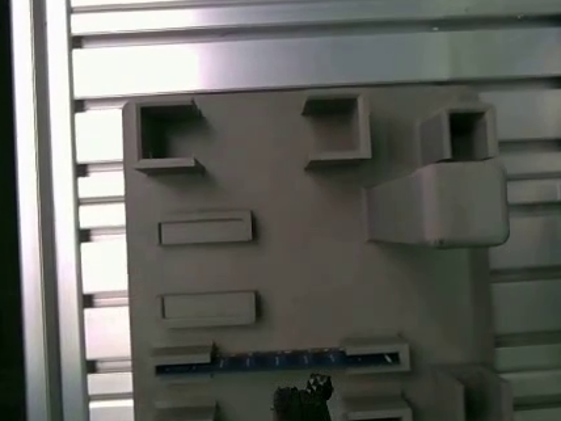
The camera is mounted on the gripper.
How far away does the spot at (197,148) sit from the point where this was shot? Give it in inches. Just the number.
12.1
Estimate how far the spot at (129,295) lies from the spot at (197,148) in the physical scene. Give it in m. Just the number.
0.096
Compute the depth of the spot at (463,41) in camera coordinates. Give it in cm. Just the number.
32.3
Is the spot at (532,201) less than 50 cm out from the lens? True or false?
true
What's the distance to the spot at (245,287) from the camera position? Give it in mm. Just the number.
307
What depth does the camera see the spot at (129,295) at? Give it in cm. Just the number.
30.5
